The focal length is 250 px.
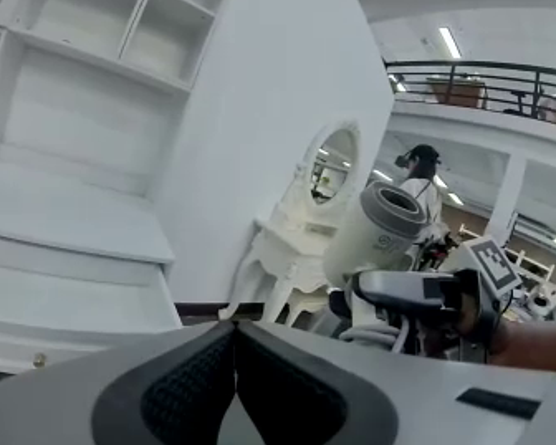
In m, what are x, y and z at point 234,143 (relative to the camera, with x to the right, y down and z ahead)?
(-0.227, -0.424, 1.269)

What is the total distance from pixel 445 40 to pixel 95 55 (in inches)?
249.31

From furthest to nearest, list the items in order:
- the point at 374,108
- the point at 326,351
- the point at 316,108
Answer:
the point at 374,108
the point at 316,108
the point at 326,351

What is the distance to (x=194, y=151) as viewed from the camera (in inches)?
45.13

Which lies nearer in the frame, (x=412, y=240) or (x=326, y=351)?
(x=326, y=351)

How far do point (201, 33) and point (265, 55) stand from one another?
42.6 cm

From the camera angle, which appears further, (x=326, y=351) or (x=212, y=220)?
(x=212, y=220)

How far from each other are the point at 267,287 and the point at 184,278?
0.709 meters

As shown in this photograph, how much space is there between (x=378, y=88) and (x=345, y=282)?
6.830ft

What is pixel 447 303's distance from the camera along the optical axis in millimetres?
213

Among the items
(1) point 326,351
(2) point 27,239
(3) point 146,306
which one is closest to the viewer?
(1) point 326,351

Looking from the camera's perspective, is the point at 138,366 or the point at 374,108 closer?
the point at 138,366

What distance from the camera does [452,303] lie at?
0.215 meters

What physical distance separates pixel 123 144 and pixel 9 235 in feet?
2.237

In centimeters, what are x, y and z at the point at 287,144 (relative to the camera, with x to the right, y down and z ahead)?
(6.4, -47.6, 149.7)

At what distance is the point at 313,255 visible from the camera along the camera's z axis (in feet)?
4.385

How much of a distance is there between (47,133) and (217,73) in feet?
2.716

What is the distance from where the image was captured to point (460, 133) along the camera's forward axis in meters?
3.313

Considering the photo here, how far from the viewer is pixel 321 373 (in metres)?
0.072

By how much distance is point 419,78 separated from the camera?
4.066 m

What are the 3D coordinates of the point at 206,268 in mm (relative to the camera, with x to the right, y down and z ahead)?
(-436, 292, 1488)

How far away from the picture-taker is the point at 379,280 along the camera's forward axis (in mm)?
212

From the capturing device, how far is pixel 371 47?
1639 mm
